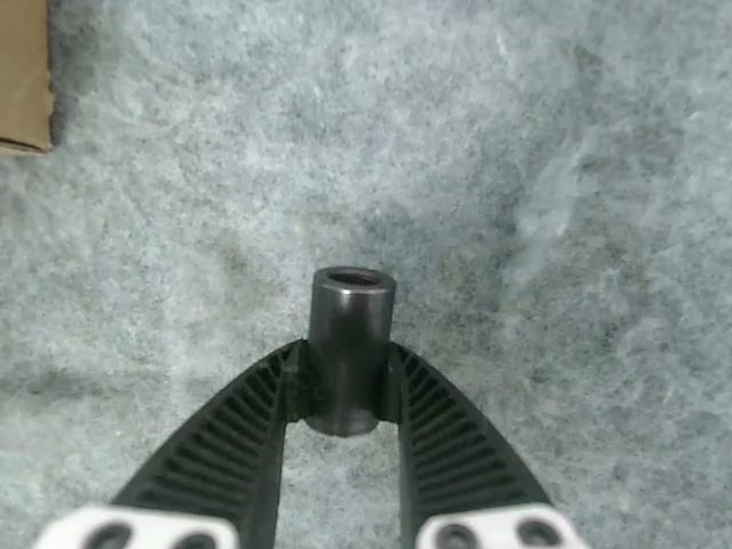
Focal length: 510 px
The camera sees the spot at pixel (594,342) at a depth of 0.13m.
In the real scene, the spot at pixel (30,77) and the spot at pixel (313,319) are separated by 0.09m, point to point.
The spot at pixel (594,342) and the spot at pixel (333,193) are 0.08m apart.
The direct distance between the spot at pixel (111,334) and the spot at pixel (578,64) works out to 0.14m.
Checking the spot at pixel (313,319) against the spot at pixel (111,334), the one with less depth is the spot at pixel (313,319).
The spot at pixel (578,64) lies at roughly 0.13m from the camera.
